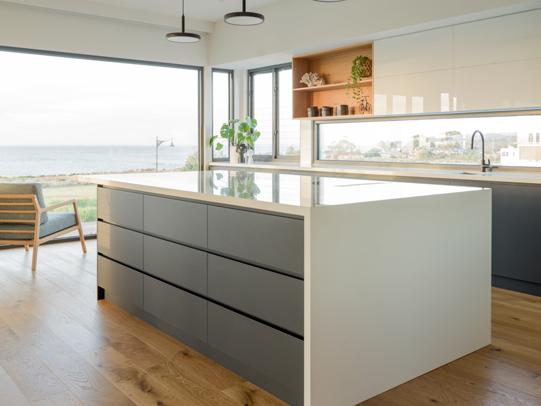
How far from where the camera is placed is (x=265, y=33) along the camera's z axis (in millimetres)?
5859

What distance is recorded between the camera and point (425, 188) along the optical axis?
244cm

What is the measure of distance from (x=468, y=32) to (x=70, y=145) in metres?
4.57

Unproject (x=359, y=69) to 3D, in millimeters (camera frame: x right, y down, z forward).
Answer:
(932, -1390, 5160)

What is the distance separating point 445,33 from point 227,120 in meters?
3.77

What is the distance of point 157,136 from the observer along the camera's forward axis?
6.71 metres

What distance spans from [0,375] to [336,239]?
1692mm

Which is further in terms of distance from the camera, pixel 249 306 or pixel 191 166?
pixel 191 166

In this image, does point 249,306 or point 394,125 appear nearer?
point 249,306

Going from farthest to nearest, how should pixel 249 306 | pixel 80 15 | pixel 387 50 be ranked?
1. pixel 80 15
2. pixel 387 50
3. pixel 249 306

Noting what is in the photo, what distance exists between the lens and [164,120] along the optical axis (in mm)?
6771

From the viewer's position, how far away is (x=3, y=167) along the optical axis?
5.56 meters

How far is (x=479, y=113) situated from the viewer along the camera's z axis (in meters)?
4.30

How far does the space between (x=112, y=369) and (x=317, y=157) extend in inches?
171

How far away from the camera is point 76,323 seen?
3.02m

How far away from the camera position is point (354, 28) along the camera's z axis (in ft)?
15.7

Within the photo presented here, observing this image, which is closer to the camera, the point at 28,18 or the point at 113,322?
the point at 113,322

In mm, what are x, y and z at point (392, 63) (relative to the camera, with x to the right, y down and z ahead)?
(1162, -1321, 4690)

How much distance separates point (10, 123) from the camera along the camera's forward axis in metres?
5.59

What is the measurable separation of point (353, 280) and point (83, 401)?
1.23m

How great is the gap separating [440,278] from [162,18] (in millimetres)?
5188

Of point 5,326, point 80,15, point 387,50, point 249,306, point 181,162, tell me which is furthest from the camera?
point 181,162

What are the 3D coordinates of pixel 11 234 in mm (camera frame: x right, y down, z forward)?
(-2310, 280, 4470)
